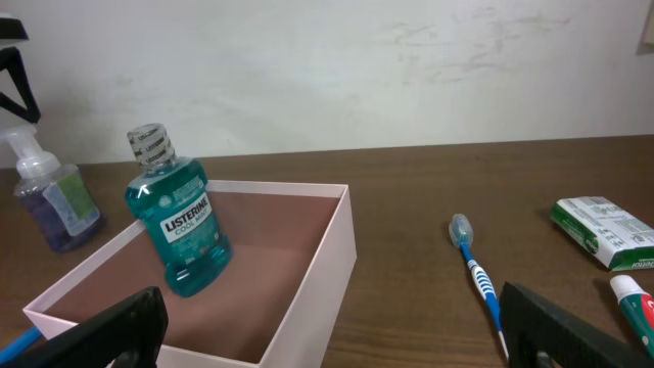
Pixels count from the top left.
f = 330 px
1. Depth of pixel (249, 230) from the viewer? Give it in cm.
39.7 centimeters
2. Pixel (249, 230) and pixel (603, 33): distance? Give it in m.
0.565 meters
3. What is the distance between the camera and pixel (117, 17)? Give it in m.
0.596 meters
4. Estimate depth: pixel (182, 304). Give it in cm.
34.3 centimeters
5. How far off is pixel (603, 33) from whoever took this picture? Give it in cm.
47.2 centimeters
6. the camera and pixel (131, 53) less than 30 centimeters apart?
No
